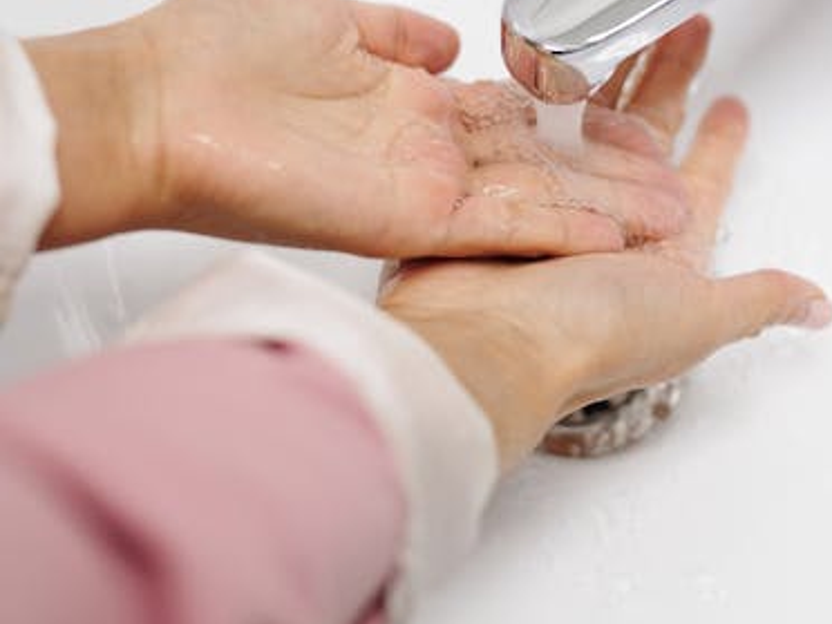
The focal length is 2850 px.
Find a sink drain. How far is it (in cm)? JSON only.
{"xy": [613, 421], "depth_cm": 75.7}
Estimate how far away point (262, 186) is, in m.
0.71
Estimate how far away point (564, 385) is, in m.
0.69
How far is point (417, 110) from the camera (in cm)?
75.9
